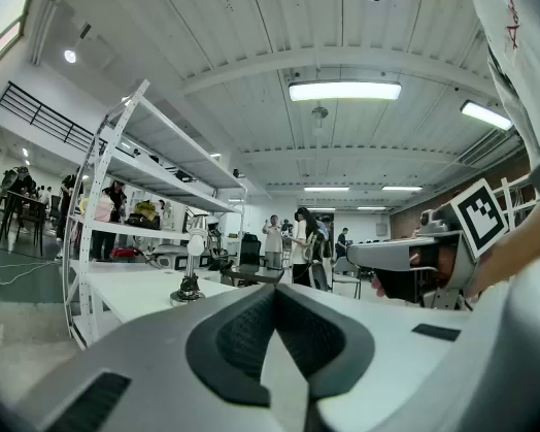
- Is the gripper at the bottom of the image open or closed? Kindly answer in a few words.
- It appears closed.
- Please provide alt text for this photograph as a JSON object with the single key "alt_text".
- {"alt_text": "Wide-angle view from a gripper in a bright indoor workspace, with a white metal shelving unit on the left, people in the background and lights on the ceiling."}
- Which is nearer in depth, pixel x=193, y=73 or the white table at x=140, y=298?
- the white table at x=140, y=298
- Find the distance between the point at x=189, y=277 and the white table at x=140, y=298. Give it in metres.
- 0.25 m
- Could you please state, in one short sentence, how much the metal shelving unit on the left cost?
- The price of the shelving unit cannot be determined from the photograph.
